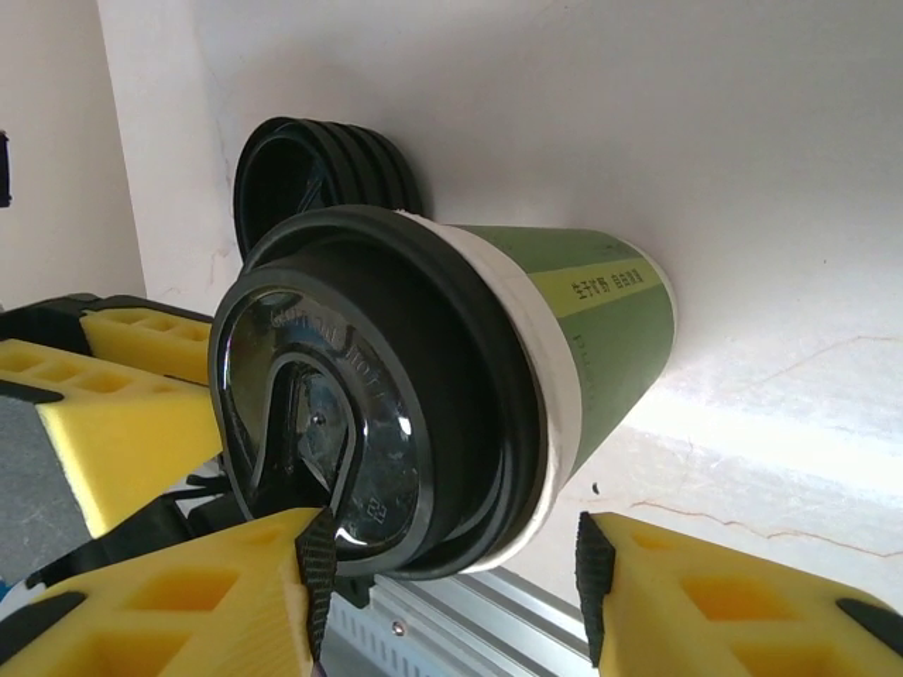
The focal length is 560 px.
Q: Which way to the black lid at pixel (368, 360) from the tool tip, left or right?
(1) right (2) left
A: 2
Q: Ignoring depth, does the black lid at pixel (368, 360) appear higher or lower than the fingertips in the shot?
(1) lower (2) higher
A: 2
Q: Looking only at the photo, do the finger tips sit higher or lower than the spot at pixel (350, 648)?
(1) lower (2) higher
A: 2
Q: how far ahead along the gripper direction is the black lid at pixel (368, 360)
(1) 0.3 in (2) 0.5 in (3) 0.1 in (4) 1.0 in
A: 4
